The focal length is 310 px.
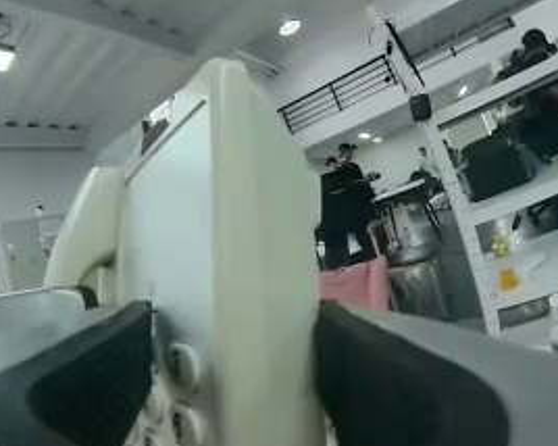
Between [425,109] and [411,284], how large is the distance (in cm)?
191.0

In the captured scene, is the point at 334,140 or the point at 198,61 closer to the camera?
the point at 198,61

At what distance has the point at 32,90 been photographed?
2.02 metres

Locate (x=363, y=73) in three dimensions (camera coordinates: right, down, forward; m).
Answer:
(2.114, -3.457, 6.918)

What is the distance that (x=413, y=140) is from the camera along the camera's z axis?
270.68 inches

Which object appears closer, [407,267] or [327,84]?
[407,267]

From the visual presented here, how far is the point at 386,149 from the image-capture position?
7.17 metres

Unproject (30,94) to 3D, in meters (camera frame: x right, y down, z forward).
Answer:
(-2.167, -1.038, 2.053)

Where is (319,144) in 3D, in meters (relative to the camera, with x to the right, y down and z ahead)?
(1.039, -1.907, 7.665)

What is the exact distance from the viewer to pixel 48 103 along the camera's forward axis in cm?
230.8

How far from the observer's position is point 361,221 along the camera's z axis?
2.49 meters

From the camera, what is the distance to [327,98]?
24.444ft

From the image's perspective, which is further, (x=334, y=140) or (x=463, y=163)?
(x=334, y=140)

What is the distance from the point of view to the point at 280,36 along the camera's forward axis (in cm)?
665.9

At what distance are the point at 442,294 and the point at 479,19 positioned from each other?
164.6cm

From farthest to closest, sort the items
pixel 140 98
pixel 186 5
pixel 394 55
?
pixel 140 98 → pixel 186 5 → pixel 394 55

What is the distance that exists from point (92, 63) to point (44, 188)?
153.8 cm

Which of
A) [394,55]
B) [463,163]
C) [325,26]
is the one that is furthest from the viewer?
[325,26]

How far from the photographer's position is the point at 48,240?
2350 mm

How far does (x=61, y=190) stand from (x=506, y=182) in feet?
12.22

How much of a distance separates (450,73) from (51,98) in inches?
287.48

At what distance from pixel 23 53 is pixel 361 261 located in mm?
2995

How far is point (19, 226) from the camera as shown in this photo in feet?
7.03
